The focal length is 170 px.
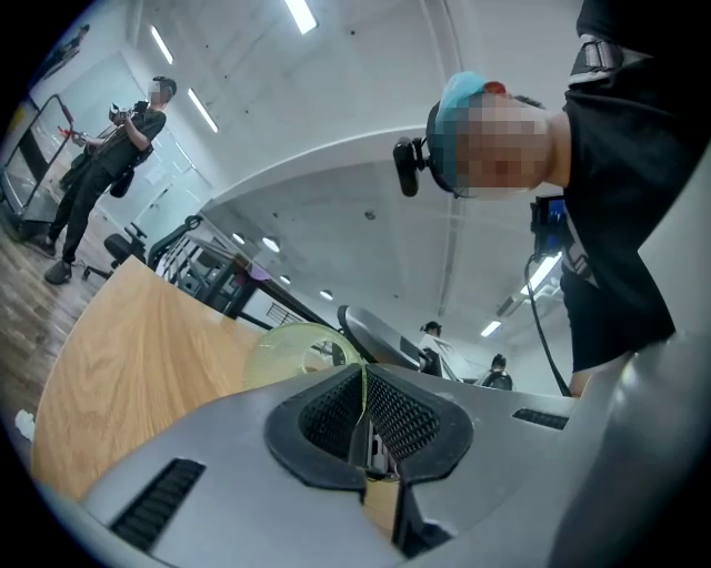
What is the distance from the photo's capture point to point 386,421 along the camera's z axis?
0.262 ft
